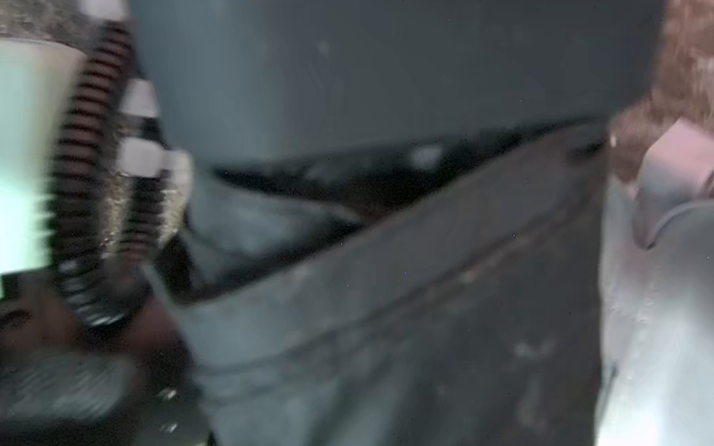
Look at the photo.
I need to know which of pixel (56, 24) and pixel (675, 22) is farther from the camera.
pixel (56, 24)
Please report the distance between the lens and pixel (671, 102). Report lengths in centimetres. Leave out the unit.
20
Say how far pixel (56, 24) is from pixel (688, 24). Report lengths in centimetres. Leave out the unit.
37
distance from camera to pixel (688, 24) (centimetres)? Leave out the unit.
20
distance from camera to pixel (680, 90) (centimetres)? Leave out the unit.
20
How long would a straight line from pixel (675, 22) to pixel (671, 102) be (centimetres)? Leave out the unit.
4
